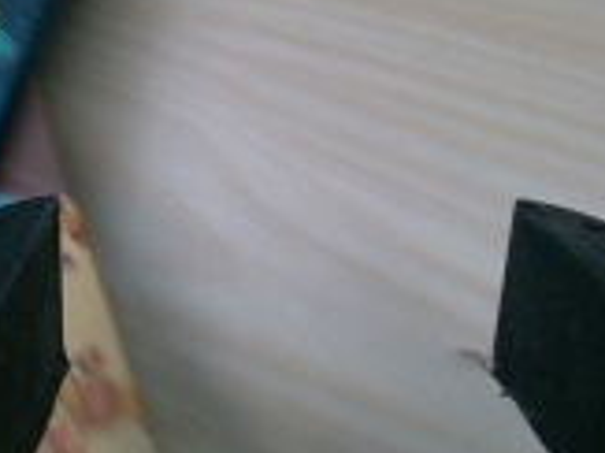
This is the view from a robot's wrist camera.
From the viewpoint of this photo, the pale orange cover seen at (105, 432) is 12 cm away.
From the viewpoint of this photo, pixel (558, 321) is 9 cm away.
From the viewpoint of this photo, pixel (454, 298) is 16 cm away.
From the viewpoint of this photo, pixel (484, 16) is 20 cm away.
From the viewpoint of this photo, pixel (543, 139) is 18 cm away.
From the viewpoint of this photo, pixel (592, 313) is 8 cm away.
